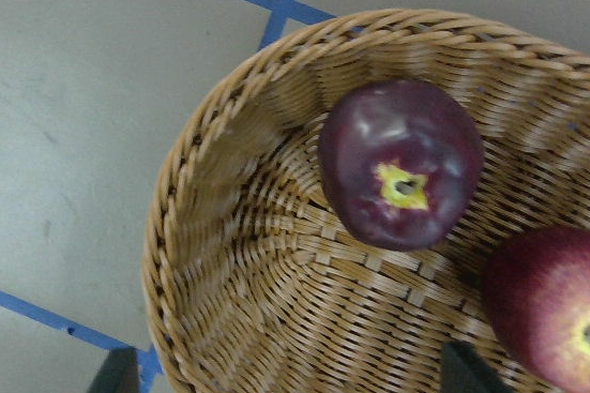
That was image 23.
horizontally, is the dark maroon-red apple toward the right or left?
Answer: right
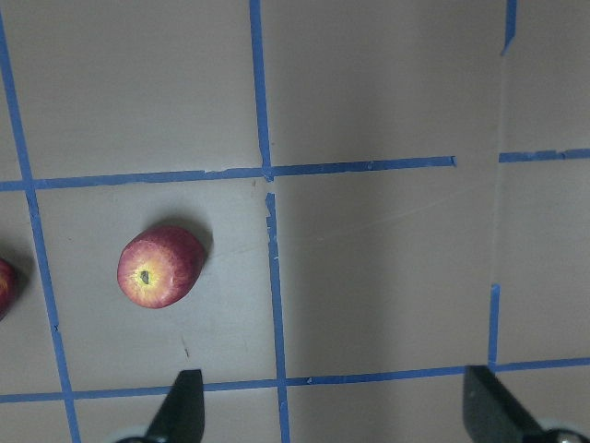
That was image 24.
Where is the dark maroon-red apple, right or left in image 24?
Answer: left
